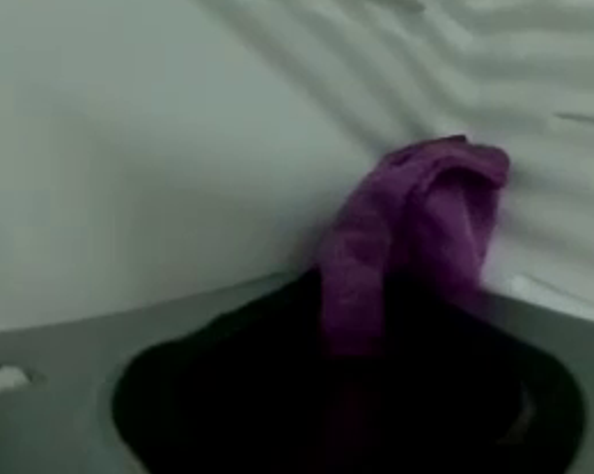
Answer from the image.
Please verify whether the lens is less than 30 millimetres from the white inner wall at (x=72, y=60).
=> no
Say the depth of the point at (x=196, y=232). [mm] Leave out the unit.
=> 100
depth from camera for the point at (x=544, y=305)
[mm] Leave out the unit.
=> 106
the point at (x=372, y=101) vs the point at (x=152, y=65), which is further away
=> point at (x=372, y=101)
